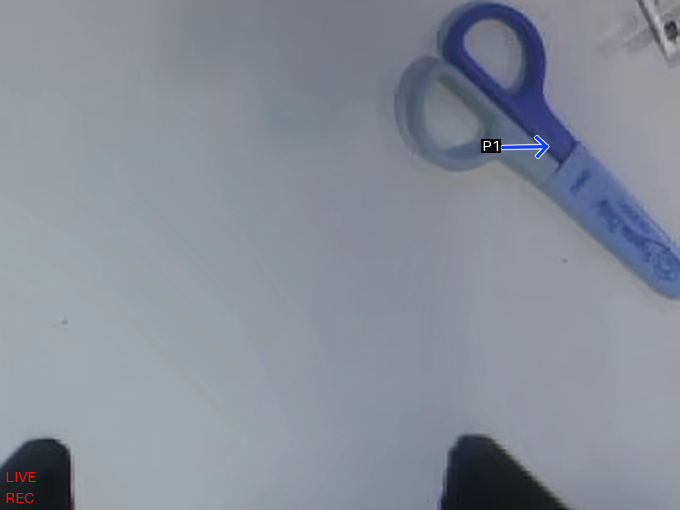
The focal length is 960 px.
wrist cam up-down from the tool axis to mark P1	up by 0.1 centimeters
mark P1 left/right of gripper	right
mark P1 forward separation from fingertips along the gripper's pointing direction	17.0 centimeters
